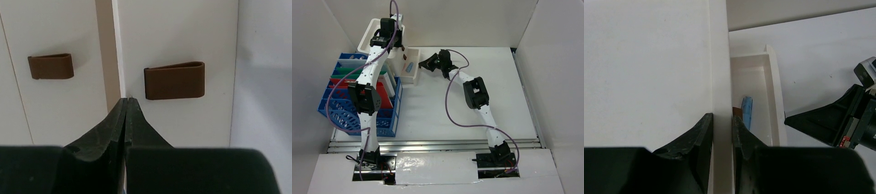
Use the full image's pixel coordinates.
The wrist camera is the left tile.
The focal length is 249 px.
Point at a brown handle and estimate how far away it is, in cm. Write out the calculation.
Pixel: (174, 80)
Edges: (144, 82), (204, 79)
Apparent span = sqrt((204 - 144)**2 + (82 - 79)**2) = 60 px
Physical span ~ 3.8 cm
Distance = focal length * physical span / apparent span = 249 * 3.8 / 60 = 15.8 cm
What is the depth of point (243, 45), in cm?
15.3
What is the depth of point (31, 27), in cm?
21.8
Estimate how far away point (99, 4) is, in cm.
21.7
